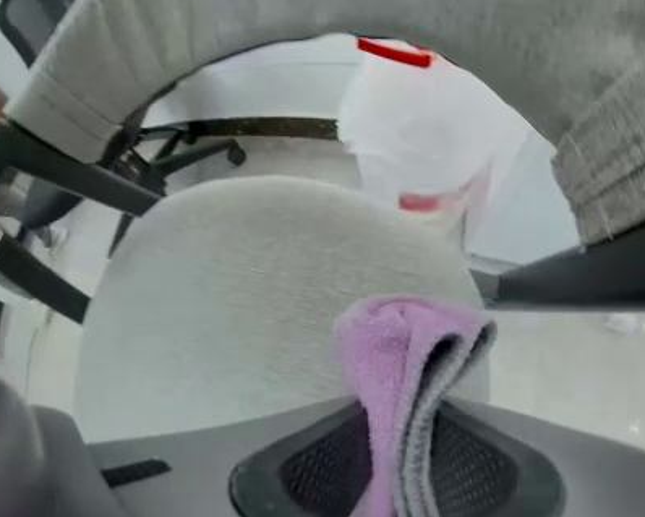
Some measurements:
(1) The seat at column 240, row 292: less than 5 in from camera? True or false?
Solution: False.
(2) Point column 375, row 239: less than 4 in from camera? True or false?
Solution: False.
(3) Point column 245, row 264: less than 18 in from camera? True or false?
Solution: True.
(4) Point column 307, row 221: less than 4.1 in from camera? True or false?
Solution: False.
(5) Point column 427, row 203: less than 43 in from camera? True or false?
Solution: True.
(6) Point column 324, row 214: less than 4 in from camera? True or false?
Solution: False.
